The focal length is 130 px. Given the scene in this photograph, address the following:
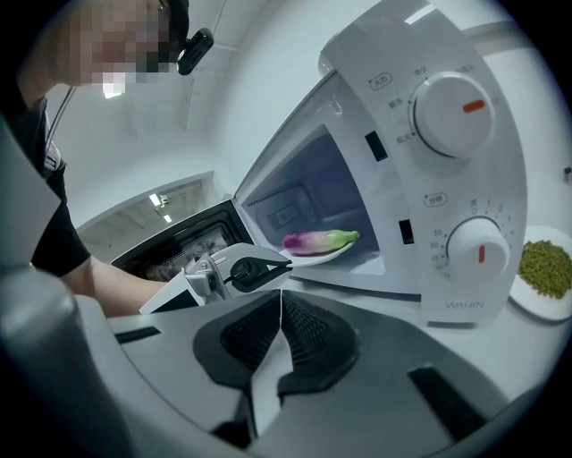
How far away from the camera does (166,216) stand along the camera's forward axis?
382.2 centimetres

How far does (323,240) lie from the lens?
200mm

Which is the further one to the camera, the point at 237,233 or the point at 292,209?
the point at 292,209

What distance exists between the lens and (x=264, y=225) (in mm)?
381

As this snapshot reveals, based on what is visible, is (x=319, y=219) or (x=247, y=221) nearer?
(x=247, y=221)

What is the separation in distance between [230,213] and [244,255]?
7.48 inches

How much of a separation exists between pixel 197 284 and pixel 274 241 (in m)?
0.27

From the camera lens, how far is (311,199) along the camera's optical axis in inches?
19.44

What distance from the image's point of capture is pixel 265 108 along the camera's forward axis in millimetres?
1201

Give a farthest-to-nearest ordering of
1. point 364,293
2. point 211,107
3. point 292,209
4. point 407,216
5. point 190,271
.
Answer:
point 211,107
point 292,209
point 364,293
point 190,271
point 407,216

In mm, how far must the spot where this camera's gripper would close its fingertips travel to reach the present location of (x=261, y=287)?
88

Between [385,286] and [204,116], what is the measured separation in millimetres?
3267

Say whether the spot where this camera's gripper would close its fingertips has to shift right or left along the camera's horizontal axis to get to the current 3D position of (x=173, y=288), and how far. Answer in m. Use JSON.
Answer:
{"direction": "left", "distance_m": 0.105}

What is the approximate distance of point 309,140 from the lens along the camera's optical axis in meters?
0.14

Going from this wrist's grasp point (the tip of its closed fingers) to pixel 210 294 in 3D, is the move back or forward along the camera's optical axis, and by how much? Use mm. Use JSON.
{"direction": "forward", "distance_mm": 32}

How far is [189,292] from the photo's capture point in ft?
0.39

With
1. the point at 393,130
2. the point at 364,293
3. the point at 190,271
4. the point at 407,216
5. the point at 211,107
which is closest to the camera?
the point at 393,130

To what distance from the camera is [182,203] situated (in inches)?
158.53

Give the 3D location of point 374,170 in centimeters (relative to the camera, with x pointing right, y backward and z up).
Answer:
(7.7, -9.9, 4.8)

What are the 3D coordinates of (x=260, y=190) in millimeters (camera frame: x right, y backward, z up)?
(-46, -263, 72)

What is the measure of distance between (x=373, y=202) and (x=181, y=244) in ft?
1.22

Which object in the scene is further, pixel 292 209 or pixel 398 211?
pixel 292 209

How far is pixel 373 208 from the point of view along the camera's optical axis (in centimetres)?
11.5

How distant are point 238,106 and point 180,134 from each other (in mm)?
1491

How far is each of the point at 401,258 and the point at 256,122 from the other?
1860 mm

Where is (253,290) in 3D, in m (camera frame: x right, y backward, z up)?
(-0.043, -0.177, -0.090)

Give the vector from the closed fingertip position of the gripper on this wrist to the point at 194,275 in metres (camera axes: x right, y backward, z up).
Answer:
(-0.091, -0.022, -0.002)
